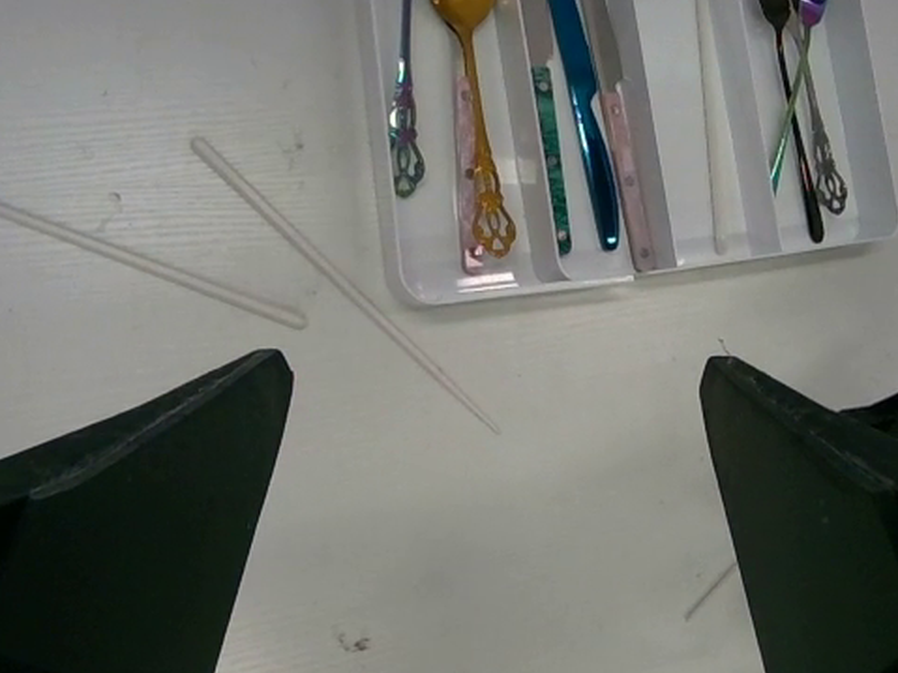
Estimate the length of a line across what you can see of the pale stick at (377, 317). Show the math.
Physical size ≈ 22.9 cm
Edge pixels: (193, 139), (495, 431)
Size in pixels = √((495 − 193)² + (431 − 139)²) = 420 px
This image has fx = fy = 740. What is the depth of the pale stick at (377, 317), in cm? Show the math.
Depth = focal length × physical size ÷ size in pixels = 740 × 22.9 ÷ 420 = 40.3 cm
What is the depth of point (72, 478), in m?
0.081
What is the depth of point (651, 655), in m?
0.449
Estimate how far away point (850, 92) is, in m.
0.526
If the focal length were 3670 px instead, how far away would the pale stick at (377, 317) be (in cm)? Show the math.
Depth = focal length × physical size ÷ size in pixels = 3670 × 22.9 ÷ 420 = 200.1 cm
